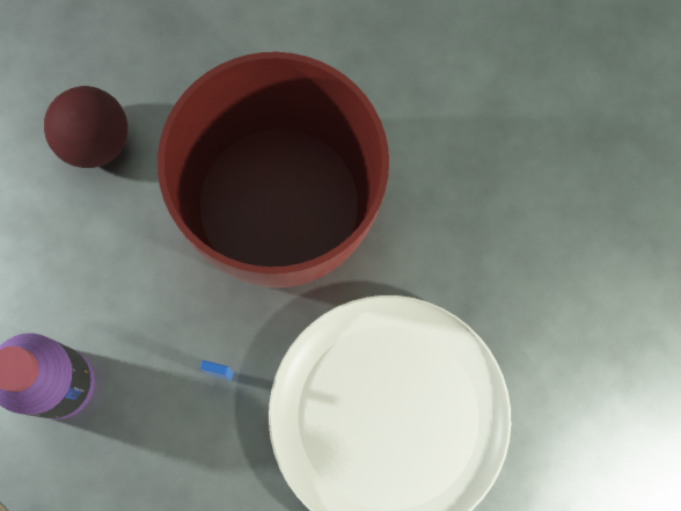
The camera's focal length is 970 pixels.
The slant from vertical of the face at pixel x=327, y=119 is 8°.
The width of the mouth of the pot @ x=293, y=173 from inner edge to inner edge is 0.155 meters.
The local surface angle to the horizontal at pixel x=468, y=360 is 22°.
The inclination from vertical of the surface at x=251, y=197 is 90°.
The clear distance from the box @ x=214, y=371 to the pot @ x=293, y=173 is 0.065 meters.
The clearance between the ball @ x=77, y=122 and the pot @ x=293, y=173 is 0.058 meters.
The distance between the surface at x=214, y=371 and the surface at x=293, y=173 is 0.185 meters.
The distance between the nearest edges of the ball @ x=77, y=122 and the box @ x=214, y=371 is 0.184 meters.
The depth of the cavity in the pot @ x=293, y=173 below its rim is 0.122 meters.
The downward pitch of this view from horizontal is 78°.
